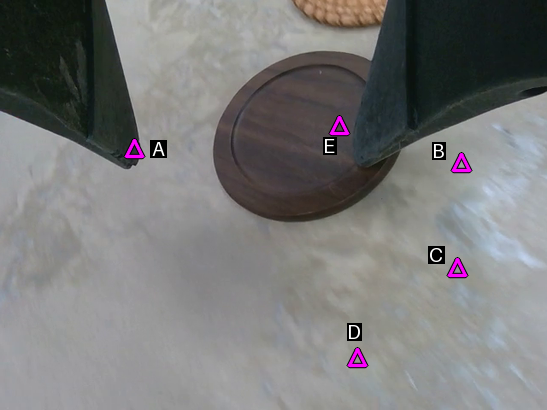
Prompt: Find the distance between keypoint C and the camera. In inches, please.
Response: Approximately 5.3 in.

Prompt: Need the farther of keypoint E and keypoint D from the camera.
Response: Keypoint E.

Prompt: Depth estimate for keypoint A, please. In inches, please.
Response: Approximately 5.5 in.

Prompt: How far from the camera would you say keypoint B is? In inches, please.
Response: Approximately 5.8 in.

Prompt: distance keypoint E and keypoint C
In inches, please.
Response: Approximately 2.9 in.

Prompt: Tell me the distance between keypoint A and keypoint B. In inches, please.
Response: Approximately 5.0 in.

